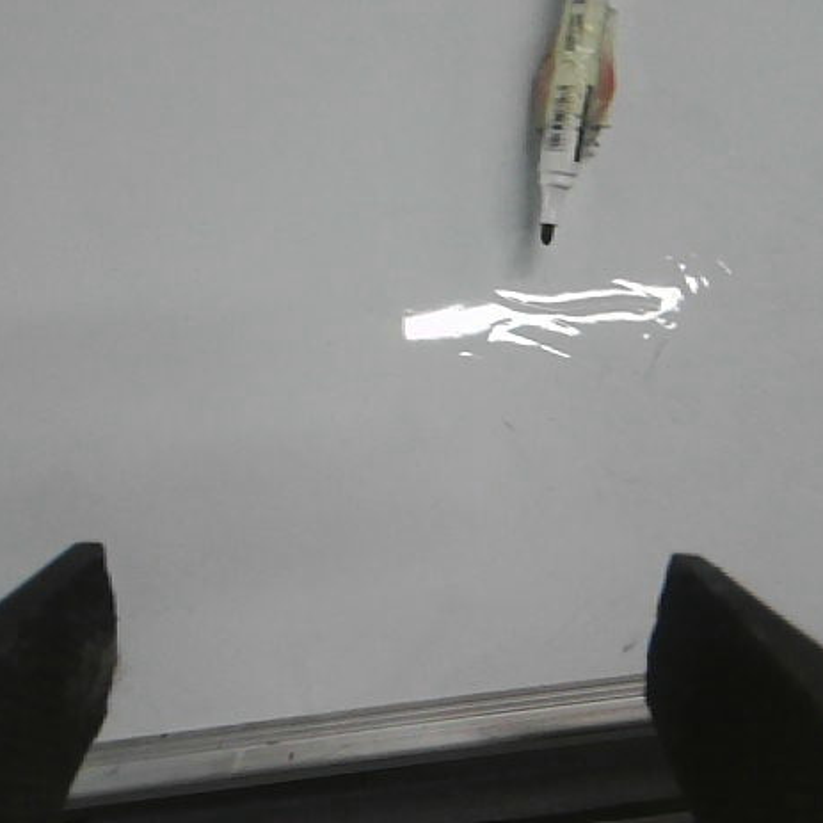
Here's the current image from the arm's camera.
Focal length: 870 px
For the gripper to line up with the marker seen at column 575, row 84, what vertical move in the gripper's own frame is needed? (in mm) up by 54
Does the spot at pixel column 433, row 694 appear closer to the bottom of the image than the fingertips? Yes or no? yes
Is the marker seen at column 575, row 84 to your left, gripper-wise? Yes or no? no
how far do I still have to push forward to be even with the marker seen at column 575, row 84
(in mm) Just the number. 232
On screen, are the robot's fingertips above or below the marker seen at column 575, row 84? below
